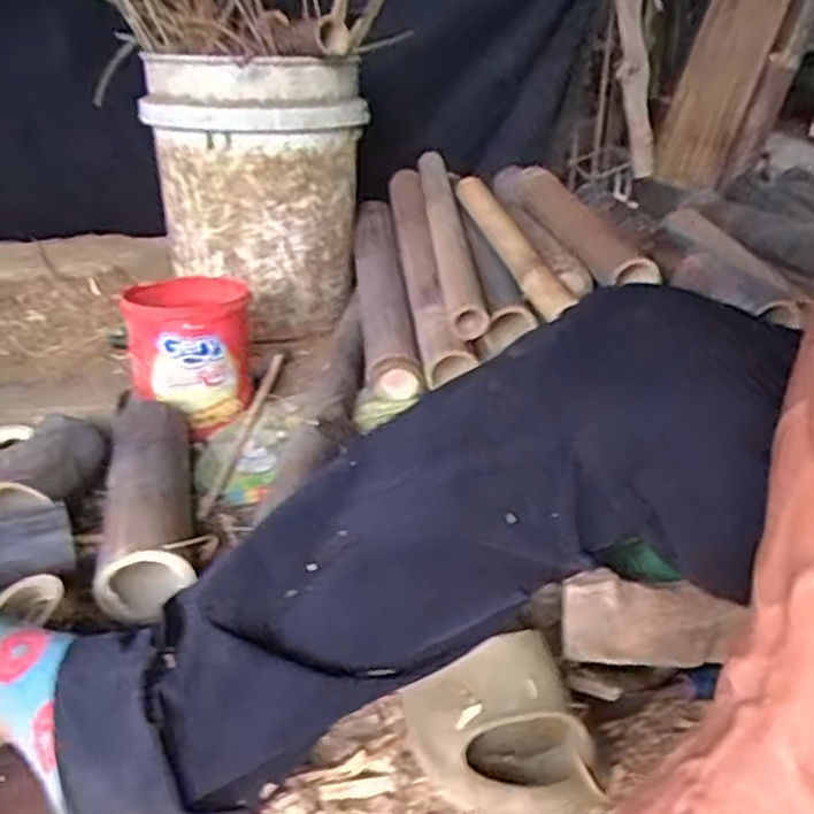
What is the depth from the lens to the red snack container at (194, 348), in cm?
92.4
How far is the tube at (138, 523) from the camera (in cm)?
73.5
